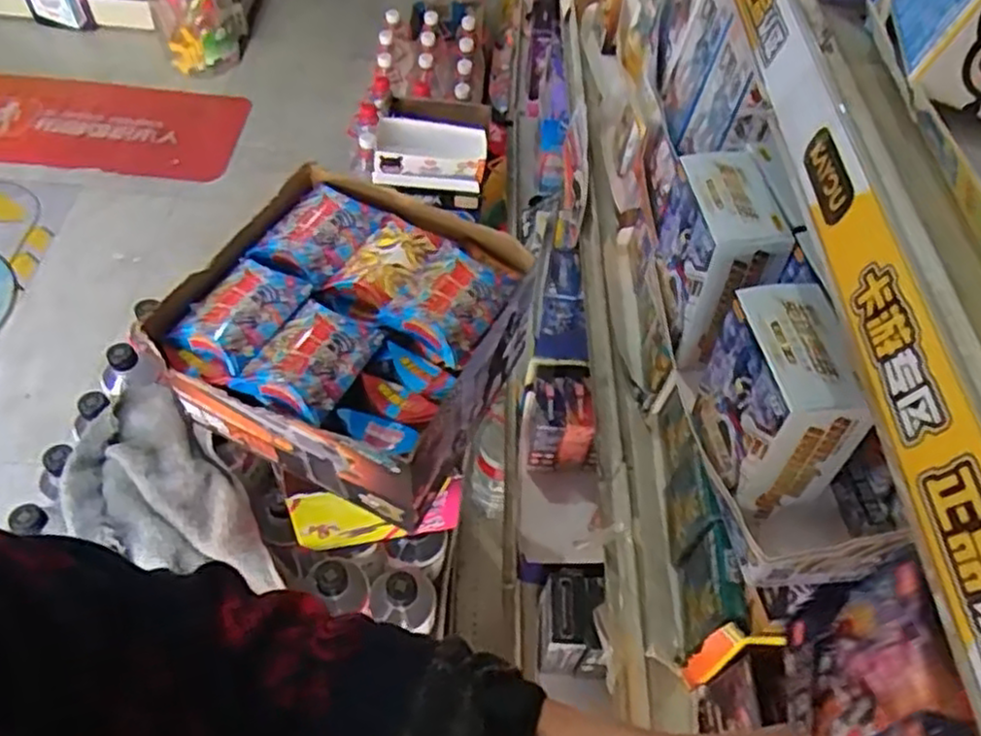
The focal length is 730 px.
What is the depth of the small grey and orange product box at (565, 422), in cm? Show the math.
Edge pixels: (561, 375), (561, 467)
Physical size: about 11.4 cm
Size in the image = 467 - 375 = 92 px
Depth = focal length * physical size / size in the image = 730 * 11.4 / 92 = 90.5 cm
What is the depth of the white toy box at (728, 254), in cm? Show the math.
Edge pixels: (694, 154), (694, 365)
Physical size: about 11.9 cm
Size in the image = 365 - 154 = 211 px
Depth = focal length * physical size / size in the image = 730 * 11.9 / 211 = 41.2 cm
